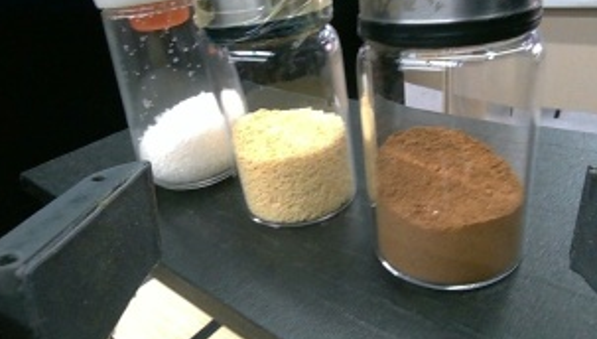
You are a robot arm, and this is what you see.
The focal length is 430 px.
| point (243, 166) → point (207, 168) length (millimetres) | 49 |
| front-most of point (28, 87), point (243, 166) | point (243, 166) |
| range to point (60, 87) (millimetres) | 1152 |
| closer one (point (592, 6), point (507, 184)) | point (507, 184) |
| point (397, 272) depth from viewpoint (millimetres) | 161 |
